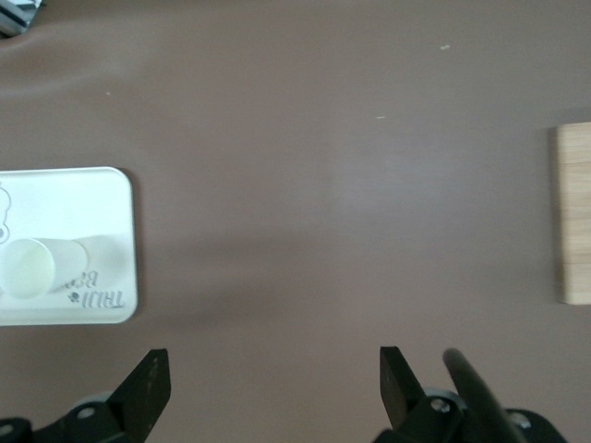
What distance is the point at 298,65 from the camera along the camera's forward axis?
48.6cm

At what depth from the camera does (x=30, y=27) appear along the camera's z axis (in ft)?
1.645

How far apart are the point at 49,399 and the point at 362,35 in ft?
2.239

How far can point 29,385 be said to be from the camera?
51.8 cm

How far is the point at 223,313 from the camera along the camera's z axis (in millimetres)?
502

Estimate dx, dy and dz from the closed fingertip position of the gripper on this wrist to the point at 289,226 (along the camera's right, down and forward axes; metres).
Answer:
(-0.001, -0.055, 0.330)

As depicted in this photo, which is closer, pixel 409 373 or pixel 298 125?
pixel 409 373

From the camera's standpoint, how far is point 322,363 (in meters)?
0.498

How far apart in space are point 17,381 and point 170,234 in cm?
31.6

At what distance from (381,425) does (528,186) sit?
1.261 feet

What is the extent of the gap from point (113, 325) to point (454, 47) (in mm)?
613

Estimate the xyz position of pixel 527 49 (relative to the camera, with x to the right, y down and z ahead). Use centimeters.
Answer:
(30.7, -23.2, 47.2)

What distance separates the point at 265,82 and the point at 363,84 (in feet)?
0.438

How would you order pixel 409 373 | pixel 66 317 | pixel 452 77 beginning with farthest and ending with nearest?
pixel 66 317 > pixel 452 77 > pixel 409 373

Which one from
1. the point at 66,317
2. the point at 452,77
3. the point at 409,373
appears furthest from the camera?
the point at 66,317

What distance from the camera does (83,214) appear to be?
1.660ft

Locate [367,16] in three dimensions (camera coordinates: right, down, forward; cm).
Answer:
(9.5, -28.0, 48.0)

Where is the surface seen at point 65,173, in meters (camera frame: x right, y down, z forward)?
(-0.331, -0.070, 0.503)

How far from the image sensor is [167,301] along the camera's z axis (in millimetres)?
505

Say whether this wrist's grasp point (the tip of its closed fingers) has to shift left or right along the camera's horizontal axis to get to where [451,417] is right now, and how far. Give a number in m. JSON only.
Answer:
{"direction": "right", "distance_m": 0.053}

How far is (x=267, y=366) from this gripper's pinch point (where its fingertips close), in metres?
0.368

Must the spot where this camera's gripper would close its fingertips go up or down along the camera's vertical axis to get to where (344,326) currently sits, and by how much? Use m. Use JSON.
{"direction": "down", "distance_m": 0.084}

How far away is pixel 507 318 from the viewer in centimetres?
48.4

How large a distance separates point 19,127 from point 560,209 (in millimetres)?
756

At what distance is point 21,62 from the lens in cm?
50.3

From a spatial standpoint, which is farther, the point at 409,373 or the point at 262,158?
the point at 262,158
